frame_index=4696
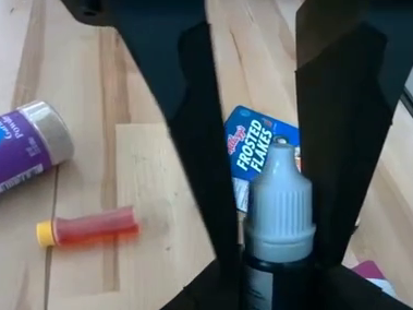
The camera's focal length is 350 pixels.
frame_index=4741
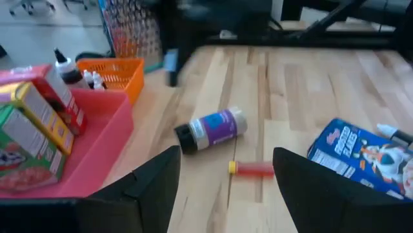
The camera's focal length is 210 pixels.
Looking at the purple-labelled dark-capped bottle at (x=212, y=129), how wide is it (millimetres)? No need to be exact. 47 mm
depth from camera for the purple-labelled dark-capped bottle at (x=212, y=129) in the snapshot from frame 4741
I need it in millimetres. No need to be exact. 313 mm
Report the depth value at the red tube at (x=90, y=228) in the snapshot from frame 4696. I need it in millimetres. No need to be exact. 241 mm
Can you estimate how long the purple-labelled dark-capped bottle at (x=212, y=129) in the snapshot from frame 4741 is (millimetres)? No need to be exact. 106 mm
